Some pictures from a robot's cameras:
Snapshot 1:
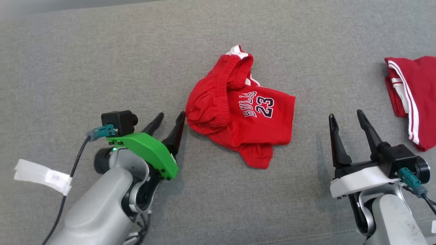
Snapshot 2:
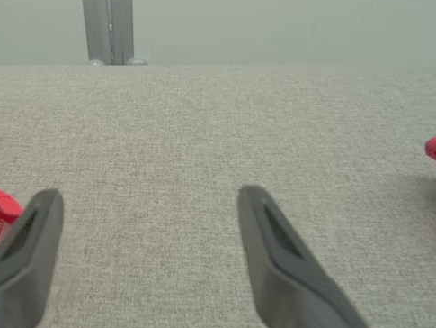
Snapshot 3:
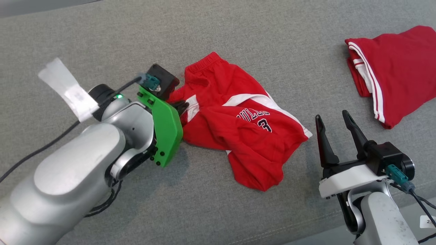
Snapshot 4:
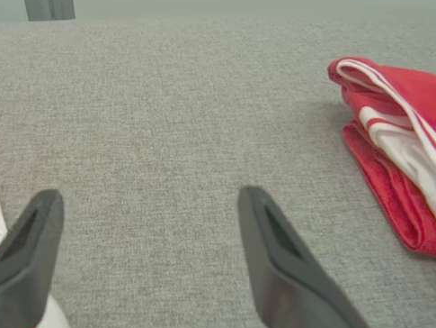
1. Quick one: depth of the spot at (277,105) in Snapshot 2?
32.8 cm
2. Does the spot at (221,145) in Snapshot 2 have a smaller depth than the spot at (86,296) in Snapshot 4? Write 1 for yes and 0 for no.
0
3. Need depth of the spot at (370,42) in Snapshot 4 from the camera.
35.8 cm
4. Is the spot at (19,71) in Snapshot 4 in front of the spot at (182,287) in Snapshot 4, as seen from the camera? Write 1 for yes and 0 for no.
0
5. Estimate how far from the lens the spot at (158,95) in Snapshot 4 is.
26.4 cm
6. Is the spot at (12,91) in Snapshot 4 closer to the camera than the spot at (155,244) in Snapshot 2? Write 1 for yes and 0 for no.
0
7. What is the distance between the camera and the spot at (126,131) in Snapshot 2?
27.9 cm
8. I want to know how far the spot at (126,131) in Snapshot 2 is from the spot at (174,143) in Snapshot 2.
3.4 cm
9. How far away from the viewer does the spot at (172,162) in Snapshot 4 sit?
22.0 cm
